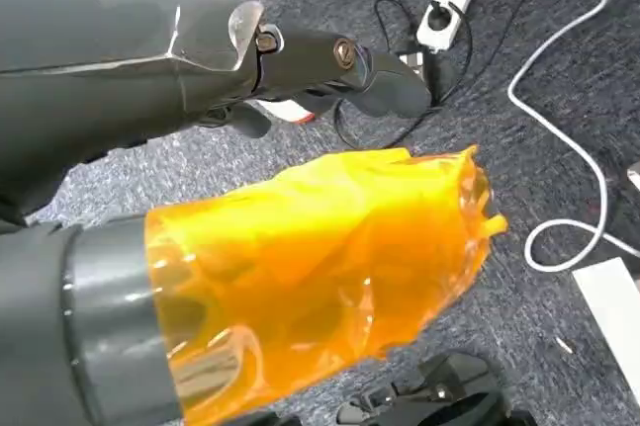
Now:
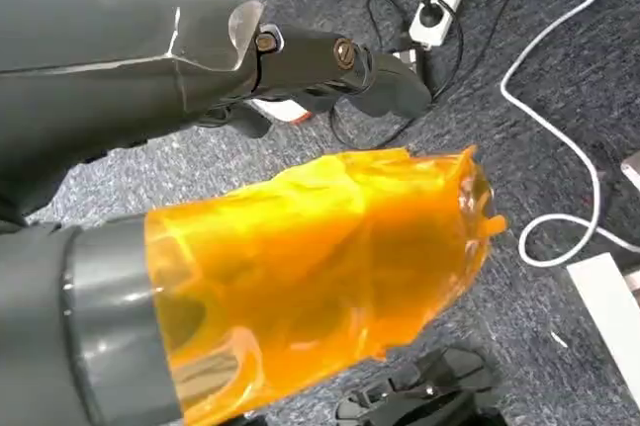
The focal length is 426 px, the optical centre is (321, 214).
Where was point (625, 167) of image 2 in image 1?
[631, 173]
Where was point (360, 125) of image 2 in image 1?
[365, 126]
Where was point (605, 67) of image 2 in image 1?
[612, 75]
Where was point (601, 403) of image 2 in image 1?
[607, 410]
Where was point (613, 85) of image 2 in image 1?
[620, 92]
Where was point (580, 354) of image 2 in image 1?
[585, 360]
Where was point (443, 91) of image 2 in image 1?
[450, 94]
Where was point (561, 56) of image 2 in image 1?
[568, 63]
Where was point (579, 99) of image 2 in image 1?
[586, 105]
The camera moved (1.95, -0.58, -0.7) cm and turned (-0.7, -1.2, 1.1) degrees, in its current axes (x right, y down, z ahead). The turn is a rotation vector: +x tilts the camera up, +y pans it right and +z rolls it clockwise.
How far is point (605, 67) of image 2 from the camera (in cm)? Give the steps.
In image 1: (612, 75)
Lens distortion: small
With the camera's turn undone = (612, 75) rotated by (0.7, 1.2, -1.1) degrees = (624, 61)
Parallax in x = 624 - 605 = 19 px
Pixels from centre = 624 - 321 = 303 px
Depth = (focal length * move right - pixels from centre * move ahead) / parallax = (426 * 1.95 - 303 * (-0.7)) / 19 = (830.7 - (-212.1)) / 19 = 1042.8 / 19 = 54.9 cm
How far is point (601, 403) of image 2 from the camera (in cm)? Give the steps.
In image 1: (607, 410)
Lens distortion: small
With the camera's turn undone = (607, 410) rotated by (0.7, 1.2, -1.1) degrees = (622, 401)
Parallax in x = 622 - 601 = 21 px
Pixels from centre = 622 - 321 = 301 px
Depth = (focal length * move right - pixels from centre * move ahead) / parallax = (426 * 1.95 - 301 * (-0.7)) / 21 = (830.7 - (-210.7)) / 21 = 1041.4 / 21 = 49.6 cm
